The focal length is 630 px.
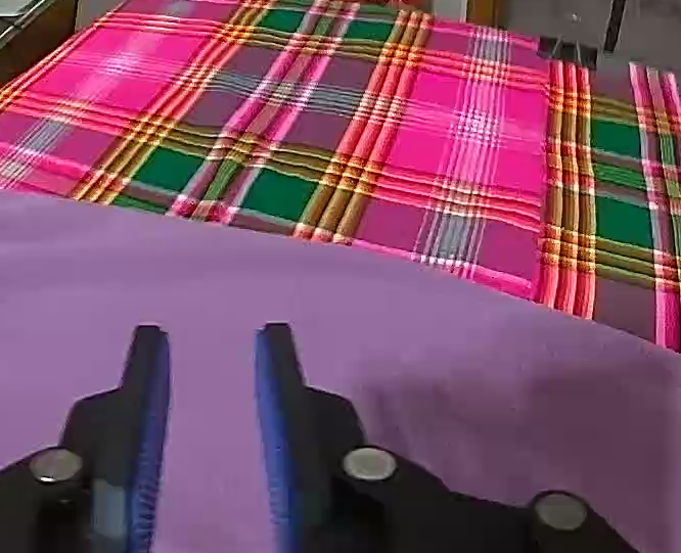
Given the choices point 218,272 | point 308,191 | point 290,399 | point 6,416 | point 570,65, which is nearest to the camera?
point 290,399

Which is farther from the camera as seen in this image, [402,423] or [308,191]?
[308,191]

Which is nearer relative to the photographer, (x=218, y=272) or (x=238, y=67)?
(x=218, y=272)

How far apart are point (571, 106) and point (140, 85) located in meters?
0.31

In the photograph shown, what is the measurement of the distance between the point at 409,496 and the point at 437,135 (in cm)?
33.2

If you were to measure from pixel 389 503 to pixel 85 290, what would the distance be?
0.812ft

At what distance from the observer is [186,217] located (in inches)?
13.29

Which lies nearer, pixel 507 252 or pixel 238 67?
pixel 507 252

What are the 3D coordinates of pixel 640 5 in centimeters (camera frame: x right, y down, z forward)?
(92.8, -74.0, 158.2)

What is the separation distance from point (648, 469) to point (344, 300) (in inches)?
6.35

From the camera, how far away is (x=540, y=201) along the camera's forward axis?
34.6cm

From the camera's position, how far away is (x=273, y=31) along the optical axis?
0.47m

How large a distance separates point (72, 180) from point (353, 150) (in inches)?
6.88

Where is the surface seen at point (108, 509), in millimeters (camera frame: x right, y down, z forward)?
(-28, 31, 74)

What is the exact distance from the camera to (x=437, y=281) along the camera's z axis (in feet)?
0.96

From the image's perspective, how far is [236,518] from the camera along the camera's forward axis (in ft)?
0.73

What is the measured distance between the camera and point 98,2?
4.377 ft

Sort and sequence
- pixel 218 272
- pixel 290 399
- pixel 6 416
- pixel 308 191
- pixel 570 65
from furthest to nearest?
pixel 570 65 → pixel 308 191 → pixel 218 272 → pixel 6 416 → pixel 290 399

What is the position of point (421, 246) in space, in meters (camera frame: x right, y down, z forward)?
(0.042, -0.015, 0.324)

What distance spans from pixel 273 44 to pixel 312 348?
0.29 m

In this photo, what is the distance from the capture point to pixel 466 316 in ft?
0.92

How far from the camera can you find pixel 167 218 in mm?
321

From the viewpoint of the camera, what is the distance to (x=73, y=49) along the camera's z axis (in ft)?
1.54
